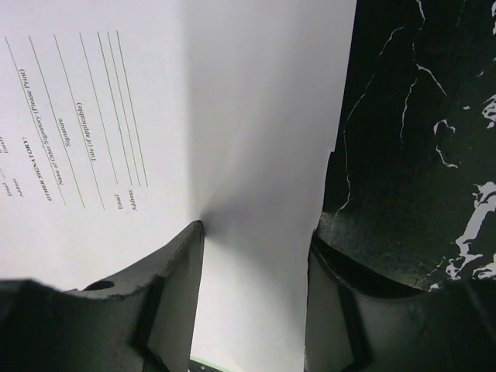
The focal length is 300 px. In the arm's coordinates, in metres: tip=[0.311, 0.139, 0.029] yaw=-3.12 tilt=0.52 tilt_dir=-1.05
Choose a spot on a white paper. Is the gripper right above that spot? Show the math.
White paper: pixel (236, 81)
Going straight down, the gripper lands at: (257, 211)
Error right in the picture ≈ -0.009 m
Error up in the picture ≈ 0.067 m
Picture right, in the arm's axes = (cos(yaw), sin(yaw)) = (cos(-3.12), sin(-3.12)) = (-1.000, -0.022)
Picture up, in the arm's axes = (-sin(yaw), cos(yaw)) = (0.022, -1.000)
Move = error right · picture right + error up · picture up = -0.009 · (-1.000, -0.022) + 0.067 · (0.022, -1.000) = (0.010, -0.067) m
Goal = tip + move = (0.311, 0.139) + (0.010, -0.067) = (0.321, 0.072) m
Length of the move = √(0.010² + (-0.067)²) = 0.068 m
Lined up (within 0.02 m)? 0.068 ≥ 0.02, so no
